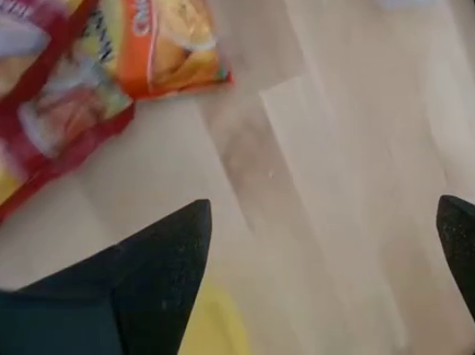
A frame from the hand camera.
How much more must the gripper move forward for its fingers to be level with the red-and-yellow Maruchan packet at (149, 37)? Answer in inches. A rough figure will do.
The red-and-yellow Maruchan packet at (149, 37) is 5 inches ahead.
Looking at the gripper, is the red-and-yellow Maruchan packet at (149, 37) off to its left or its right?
Should be left.
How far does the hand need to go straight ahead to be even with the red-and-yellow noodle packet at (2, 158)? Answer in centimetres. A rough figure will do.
Estimated 8 centimetres.
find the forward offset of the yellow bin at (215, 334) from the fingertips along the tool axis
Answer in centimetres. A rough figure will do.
That'd be 11 centimetres.
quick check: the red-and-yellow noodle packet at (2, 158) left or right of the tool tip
The red-and-yellow noodle packet at (2, 158)? left.
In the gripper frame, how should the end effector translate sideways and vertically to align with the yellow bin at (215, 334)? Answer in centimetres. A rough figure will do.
The alignment correction needed for the yellow bin at (215, 334) in gripper coordinates is 7 centimetres to the left and 17 centimetres down.
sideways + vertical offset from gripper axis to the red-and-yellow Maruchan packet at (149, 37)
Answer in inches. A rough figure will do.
The sideways and vertical offset from the gripper's axis to the red-and-yellow Maruchan packet at (149, 37) is 4 inches to the left and 2 inches up.
